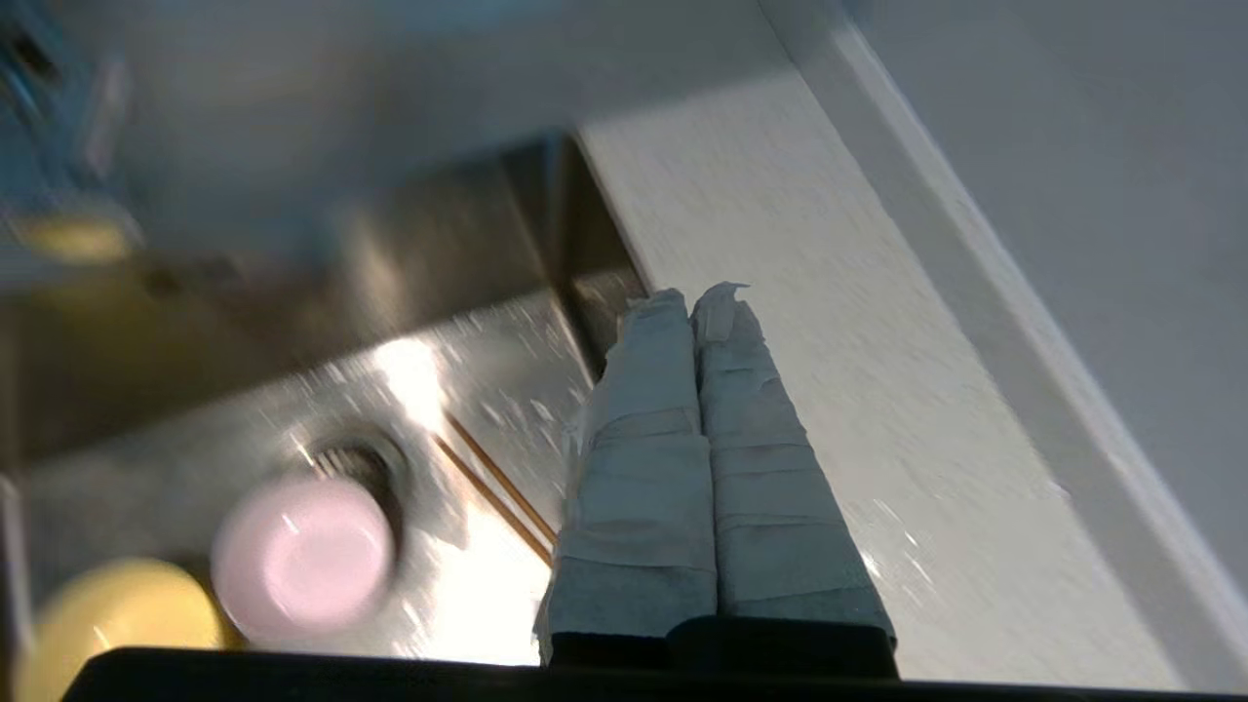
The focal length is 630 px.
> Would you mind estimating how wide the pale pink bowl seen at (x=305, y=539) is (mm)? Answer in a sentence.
The pale pink bowl seen at (x=305, y=539) is roughly 137 millimeters across.
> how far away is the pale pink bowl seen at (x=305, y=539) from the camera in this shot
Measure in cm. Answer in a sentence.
The z-distance from the camera to the pale pink bowl seen at (x=305, y=539) is 46.9 centimeters.
